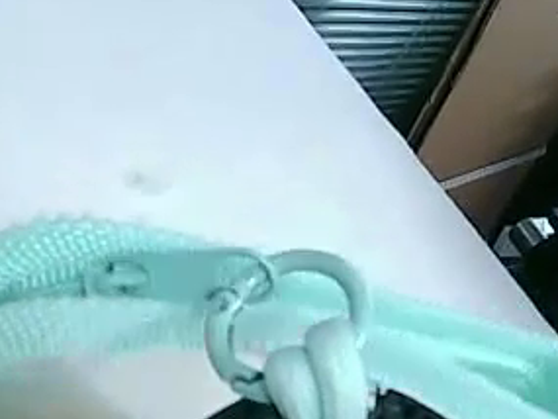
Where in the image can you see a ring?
(302, 288)

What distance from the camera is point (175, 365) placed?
406 mm

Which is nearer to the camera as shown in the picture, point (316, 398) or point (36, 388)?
point (316, 398)

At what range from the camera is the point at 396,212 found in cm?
55.1

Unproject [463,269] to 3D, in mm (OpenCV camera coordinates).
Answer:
(115, 37, 542)

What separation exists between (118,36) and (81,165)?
0.382 ft

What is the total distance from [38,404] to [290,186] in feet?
0.694

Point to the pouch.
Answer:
(106, 308)

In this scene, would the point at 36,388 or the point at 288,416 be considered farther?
the point at 36,388

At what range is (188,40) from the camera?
0.579 metres

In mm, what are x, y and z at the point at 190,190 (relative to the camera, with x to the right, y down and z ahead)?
(-47, -10, 487)

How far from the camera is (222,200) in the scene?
1.613 ft

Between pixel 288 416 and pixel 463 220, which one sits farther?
pixel 463 220

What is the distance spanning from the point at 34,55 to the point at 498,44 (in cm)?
82.8

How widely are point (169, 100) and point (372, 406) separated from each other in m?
0.416

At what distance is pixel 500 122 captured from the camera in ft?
4.515

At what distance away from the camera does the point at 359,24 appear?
117.9cm

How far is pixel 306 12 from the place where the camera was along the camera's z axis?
1112mm

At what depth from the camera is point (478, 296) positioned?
1.741ft

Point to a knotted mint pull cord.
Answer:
[316,382]
